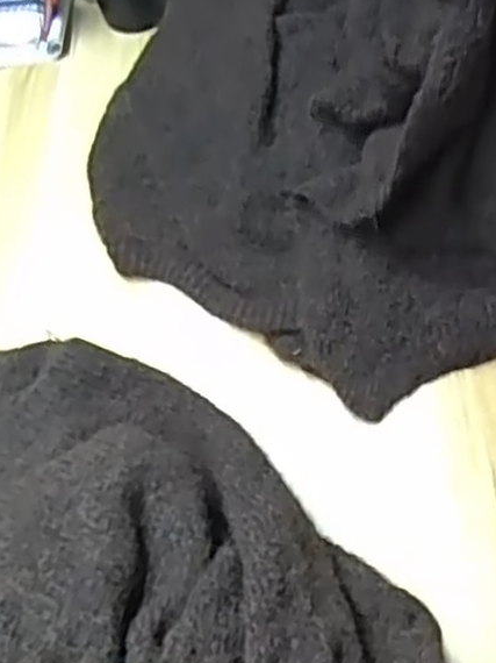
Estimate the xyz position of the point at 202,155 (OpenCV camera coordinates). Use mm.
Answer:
(-38, -162, 770)

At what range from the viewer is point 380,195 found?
634mm

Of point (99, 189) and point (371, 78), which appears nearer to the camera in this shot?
point (371, 78)

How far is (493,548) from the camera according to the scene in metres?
0.60

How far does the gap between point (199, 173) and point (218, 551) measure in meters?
0.36

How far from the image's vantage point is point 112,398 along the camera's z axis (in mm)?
698

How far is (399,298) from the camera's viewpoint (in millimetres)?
667

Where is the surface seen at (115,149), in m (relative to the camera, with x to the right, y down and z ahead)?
(-0.122, -0.174, 0.812)

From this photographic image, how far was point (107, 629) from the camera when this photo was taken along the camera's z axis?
0.50 m

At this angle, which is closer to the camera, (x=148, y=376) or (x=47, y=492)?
(x=47, y=492)

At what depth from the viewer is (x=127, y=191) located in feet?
2.67

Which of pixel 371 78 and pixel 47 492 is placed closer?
pixel 47 492

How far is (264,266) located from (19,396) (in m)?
0.23

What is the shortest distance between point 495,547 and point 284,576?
7.10 inches

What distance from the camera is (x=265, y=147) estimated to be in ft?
2.44

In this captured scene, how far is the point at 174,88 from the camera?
77.6cm

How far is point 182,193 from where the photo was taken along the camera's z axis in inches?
30.86

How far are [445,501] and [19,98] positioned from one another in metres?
0.69

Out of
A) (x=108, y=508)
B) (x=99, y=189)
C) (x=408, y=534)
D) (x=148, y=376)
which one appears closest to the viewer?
(x=108, y=508)

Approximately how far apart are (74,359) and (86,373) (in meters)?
0.02

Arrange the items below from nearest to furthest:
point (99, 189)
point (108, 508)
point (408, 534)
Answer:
1. point (108, 508)
2. point (408, 534)
3. point (99, 189)

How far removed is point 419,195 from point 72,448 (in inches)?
12.82

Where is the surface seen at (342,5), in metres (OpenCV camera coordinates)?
(0.090, -0.305, 0.762)
